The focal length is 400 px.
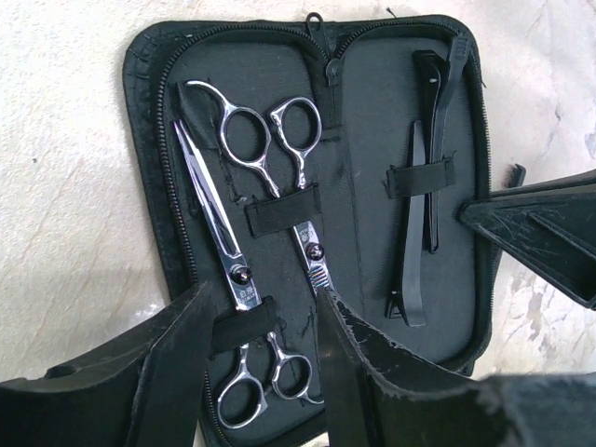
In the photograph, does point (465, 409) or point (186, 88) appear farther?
point (186, 88)

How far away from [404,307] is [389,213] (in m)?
0.055

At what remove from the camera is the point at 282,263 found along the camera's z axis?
0.198 meters

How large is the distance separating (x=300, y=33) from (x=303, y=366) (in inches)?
6.54

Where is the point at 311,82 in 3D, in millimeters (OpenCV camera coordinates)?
(6, -68, 193)

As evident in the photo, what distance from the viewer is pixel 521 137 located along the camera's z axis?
12.66 inches

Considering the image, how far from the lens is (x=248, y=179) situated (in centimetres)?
18.2

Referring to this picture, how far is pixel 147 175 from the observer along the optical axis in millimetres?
158

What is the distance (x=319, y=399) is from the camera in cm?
22.4

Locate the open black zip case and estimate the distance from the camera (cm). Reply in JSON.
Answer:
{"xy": [359, 157], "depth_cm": 21.4}

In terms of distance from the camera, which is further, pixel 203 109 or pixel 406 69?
pixel 406 69

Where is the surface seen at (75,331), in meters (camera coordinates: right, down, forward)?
(-0.088, 0.043, 0.155)

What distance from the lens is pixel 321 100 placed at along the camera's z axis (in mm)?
195

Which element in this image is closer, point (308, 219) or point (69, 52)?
point (69, 52)

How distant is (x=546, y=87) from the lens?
333 millimetres

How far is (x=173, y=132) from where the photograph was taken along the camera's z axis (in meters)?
0.161

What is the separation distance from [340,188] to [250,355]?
96mm

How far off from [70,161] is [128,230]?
1.33 inches
